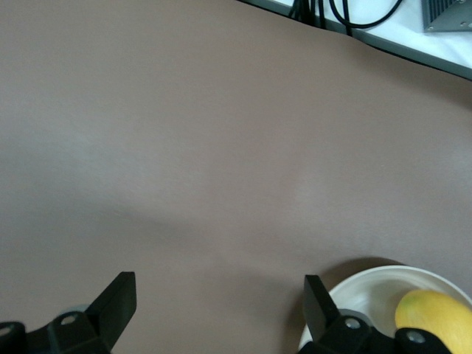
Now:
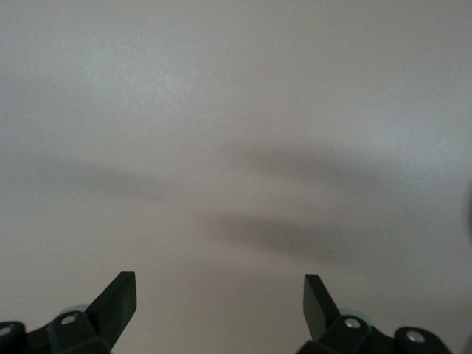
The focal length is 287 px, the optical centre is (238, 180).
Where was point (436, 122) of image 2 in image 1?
[238, 247]
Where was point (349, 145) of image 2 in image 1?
[146, 263]
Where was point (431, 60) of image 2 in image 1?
[231, 185]
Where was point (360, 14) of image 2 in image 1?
[162, 136]
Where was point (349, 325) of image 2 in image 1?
on the gripper
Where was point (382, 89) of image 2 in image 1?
[182, 208]
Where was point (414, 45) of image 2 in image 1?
[213, 169]
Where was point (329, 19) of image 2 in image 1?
[132, 138]
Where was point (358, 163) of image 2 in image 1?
[155, 284]
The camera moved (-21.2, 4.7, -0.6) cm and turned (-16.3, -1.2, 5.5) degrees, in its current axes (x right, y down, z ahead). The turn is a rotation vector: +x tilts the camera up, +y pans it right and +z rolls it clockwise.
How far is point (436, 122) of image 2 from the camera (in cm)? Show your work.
Match in image 1: (238, 247)
Lens distortion: small
With the camera's turn undone = (238, 247) rotated by (16.3, 1.2, -5.5) degrees = (246, 164)
Disparity in x = 246 − 436 = -190 px
Pixels from centre = 246 − 238 = 8 px
Depth = (focal length × move right − pixels from centre × move ahead) / disparity = (287 × (-21.2) − 8 × (-0.6)) / (-190) = (-6084.4 − (-4.8)) / (-190) = -6079.6 / (-190) = 32.0 cm
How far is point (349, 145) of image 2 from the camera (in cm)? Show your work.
Match in image 1: (146, 263)
Lens distortion: small
With the camera's turn undone = (146, 263) rotated by (16.3, 1.2, -5.5) degrees = (161, 187)
Disparity in x = 161 − 349 = -188 px
Pixels from centre = 161 − 238 = -77 px
Depth = (focal length × move right − pixels from centre × move ahead) / disparity = (287 × (-21.2) − (-77) × (-0.6)) / (-188) = (-6084.4 − 46.2) / (-188) = -6130.6 / (-188) = 32.6 cm
